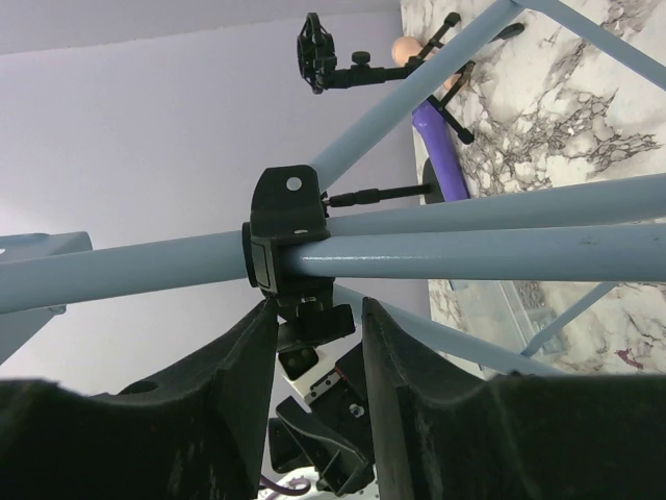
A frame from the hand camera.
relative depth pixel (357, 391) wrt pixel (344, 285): -43.8 centimeters.
